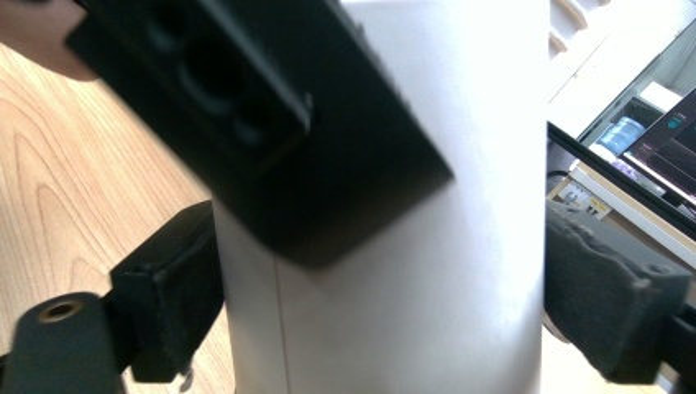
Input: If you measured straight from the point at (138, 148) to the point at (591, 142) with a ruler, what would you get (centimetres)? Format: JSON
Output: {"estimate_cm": 495.7}
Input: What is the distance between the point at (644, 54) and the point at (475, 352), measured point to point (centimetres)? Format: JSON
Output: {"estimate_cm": 512.8}
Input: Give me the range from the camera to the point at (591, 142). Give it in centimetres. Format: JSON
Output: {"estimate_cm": 414.9}
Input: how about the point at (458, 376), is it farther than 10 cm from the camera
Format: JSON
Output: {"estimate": false}
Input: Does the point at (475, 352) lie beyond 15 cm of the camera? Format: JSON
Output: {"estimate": false}
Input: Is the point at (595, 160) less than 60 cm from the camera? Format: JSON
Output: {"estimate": false}
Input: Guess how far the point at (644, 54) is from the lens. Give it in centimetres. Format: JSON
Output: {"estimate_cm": 379.1}
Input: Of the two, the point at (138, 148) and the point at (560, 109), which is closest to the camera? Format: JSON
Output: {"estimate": "point at (138, 148)"}
